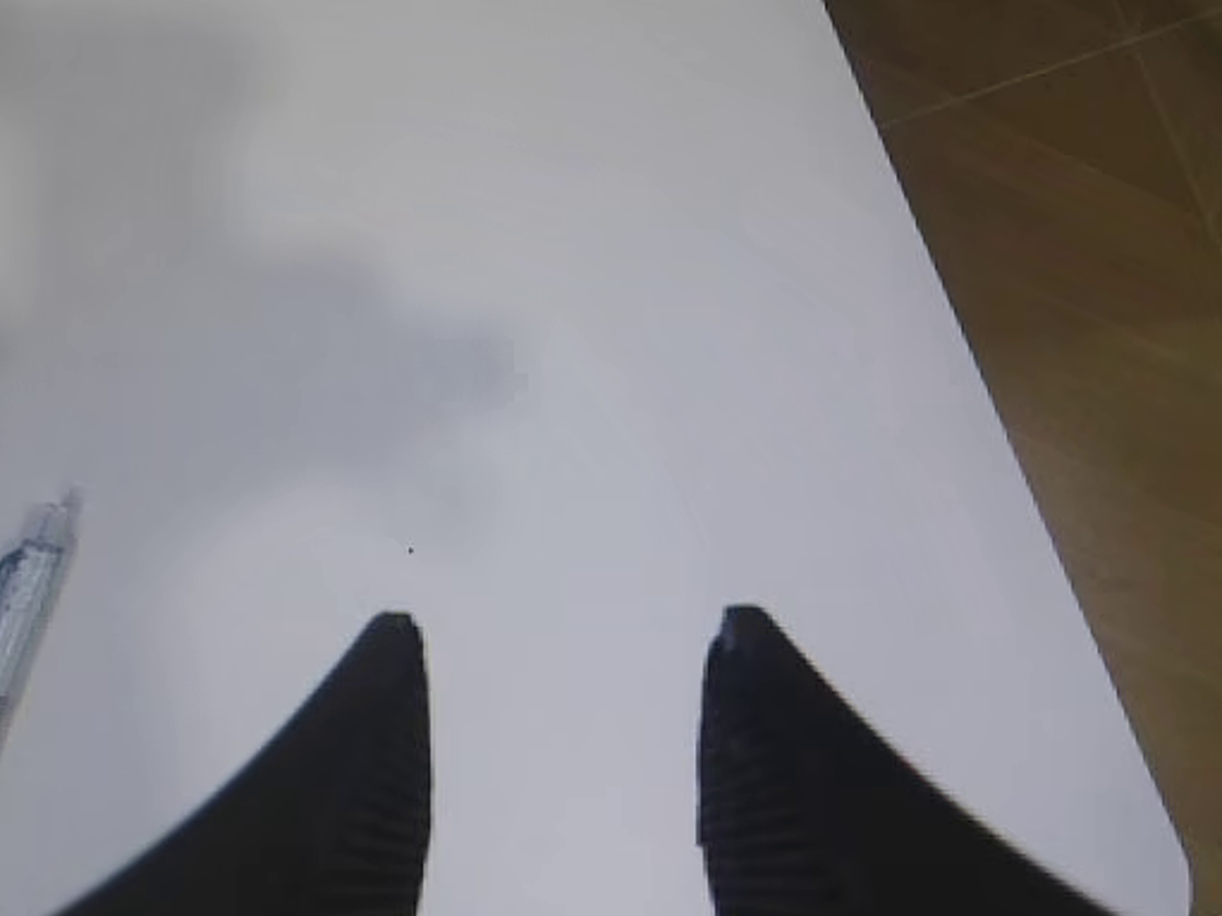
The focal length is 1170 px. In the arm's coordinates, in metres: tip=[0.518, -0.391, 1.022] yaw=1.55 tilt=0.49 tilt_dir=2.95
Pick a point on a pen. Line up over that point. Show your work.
Pen: pixel (27, 575)
Where the gripper would land: (476, 524)
Error right in the image ≈ -0.124 m
Error up in the image ≈ -0.011 m
Image right, in the arm's axes = (cos(yaw), sin(yaw)) = (cos(1.55), sin(1.55)) = (0.021, 1.000)
Image up, in the arm's axes = (-sin(yaw), cos(yaw)) = (-1.000, 0.021)
Move = error right × image right + error up × image up = -0.124 × (0.021, 1.000) + (-0.011) × (-1.000, 0.021) = (0.008, -0.124) m
New position = tip + move = (0.518, -0.391) + (0.008, -0.124) = (0.526, -0.515) m
Length of the move = √(0.008² + (-0.124)²) = 0.124 m
Lined up already (within 0.02 m)? 0.124 ≥ 0.02, so no
